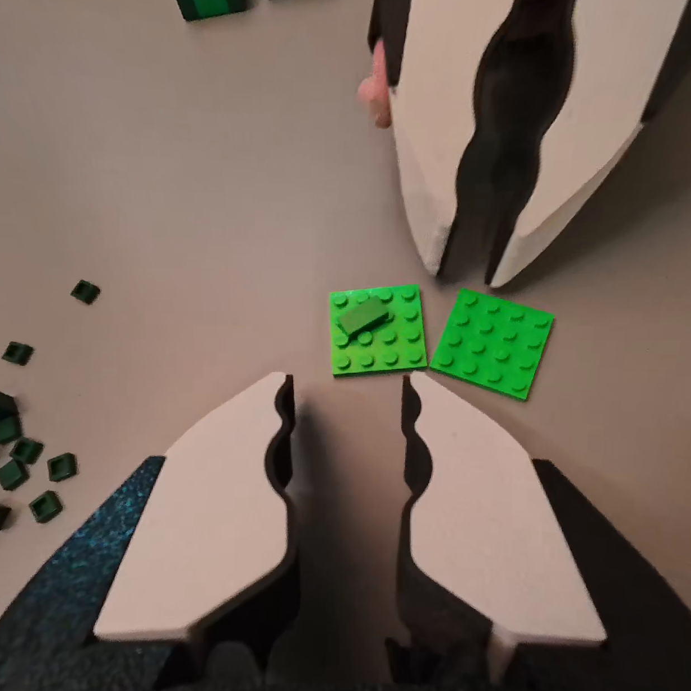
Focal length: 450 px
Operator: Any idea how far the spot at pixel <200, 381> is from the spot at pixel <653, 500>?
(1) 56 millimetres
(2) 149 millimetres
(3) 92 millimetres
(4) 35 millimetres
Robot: 2
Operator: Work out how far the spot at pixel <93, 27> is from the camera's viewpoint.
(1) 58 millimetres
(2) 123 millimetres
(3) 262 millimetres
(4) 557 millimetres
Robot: 3
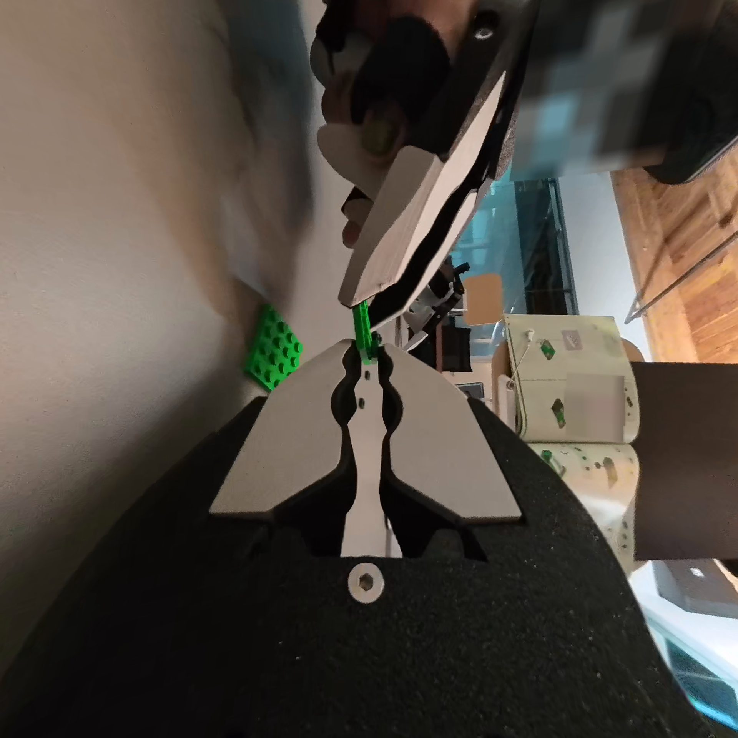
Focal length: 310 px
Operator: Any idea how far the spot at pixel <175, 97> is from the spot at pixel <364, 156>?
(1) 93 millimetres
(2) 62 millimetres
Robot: 2
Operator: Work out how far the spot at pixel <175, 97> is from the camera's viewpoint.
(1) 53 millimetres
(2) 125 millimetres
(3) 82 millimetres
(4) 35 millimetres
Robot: 3
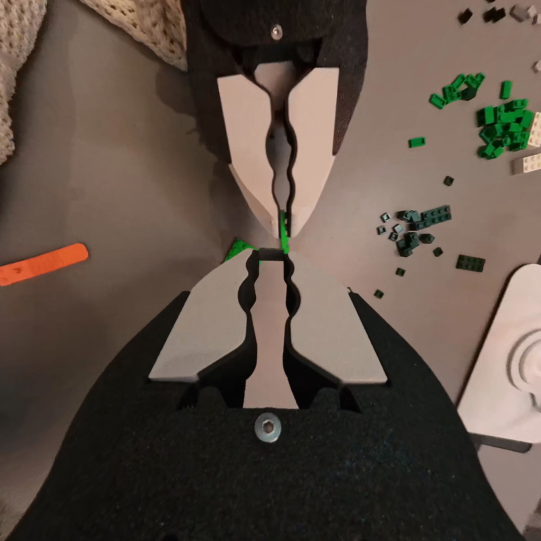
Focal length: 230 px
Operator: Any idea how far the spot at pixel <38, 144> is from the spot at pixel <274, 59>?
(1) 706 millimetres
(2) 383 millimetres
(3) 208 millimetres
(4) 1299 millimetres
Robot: 3
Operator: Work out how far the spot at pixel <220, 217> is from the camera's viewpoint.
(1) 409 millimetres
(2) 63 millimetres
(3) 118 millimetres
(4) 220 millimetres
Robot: 4
